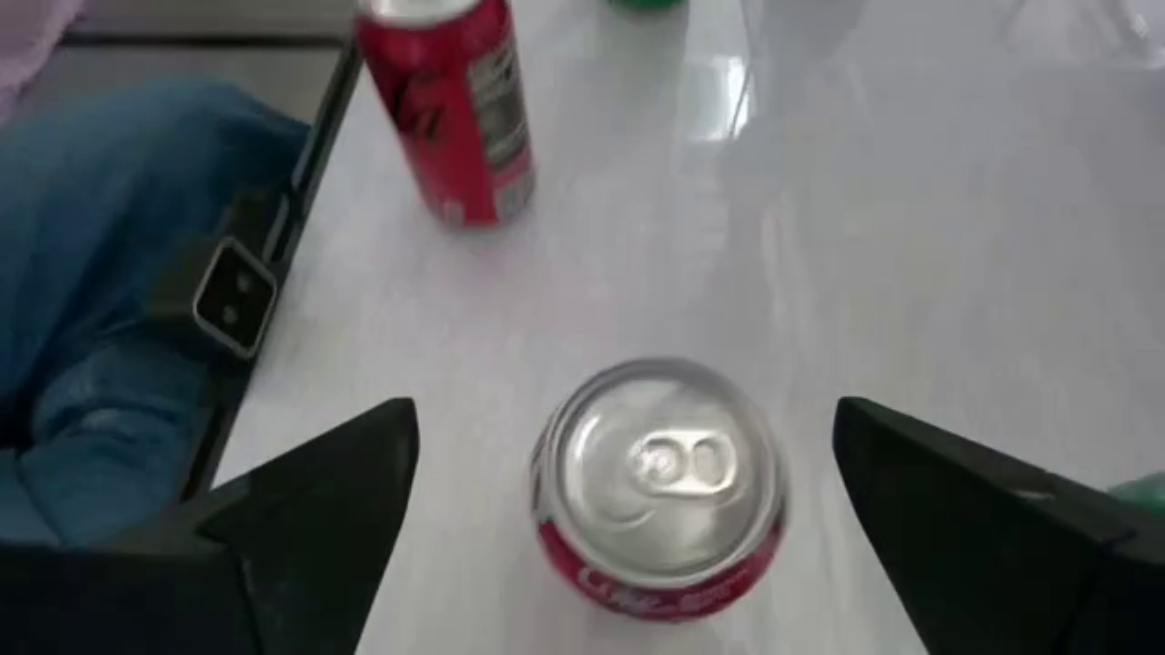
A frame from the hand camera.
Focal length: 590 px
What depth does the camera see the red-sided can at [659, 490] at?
The red-sided can at [659, 490] is at a depth of 0.135m.
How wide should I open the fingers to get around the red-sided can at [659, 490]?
The physical width of the red-sided can at [659, 490] comes out to 0.061m.
